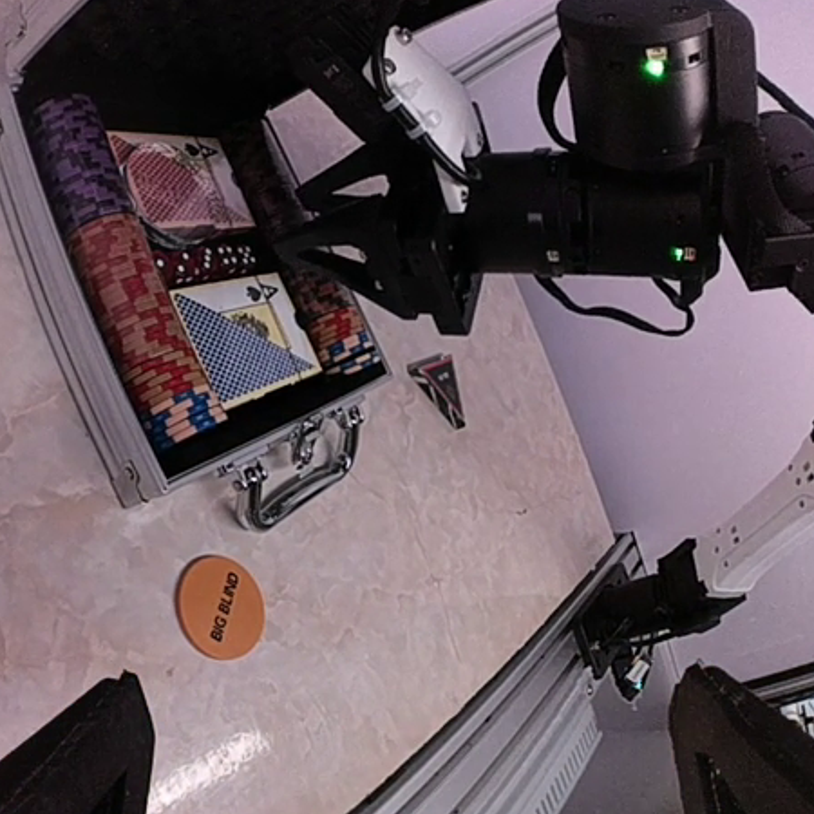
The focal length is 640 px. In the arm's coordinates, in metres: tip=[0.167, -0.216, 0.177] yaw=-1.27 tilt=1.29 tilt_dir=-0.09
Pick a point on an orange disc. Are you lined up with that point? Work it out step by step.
Orange disc: pixel (221, 597)
Going straight down, the gripper lands at: (21, 725)
Offset right in the picture ≈ 0.084 m
Offset up in the picture ≈ 0.078 m
Picture right, in the arm's axes = (cos(yaw), sin(yaw)) = (cos(-1.27), sin(-1.27)) = (0.296, -0.955)
Picture up, in the arm's axes = (-sin(yaw), cos(yaw)) = (0.955, 0.296)
Move = offset right × picture right + offset up × picture up = 0.084 × (0.296, -0.955) + 0.078 × (0.955, 0.296) = (0.099, -0.057) m
Goal = tip + move = (0.167, -0.216) + (0.099, -0.057) = (0.266, -0.273) m
Length of the move = √(0.099² + (-0.057)²) = 0.114 m
Lined up (within 0.02 m)? 0.114 ≥ 0.02, so no
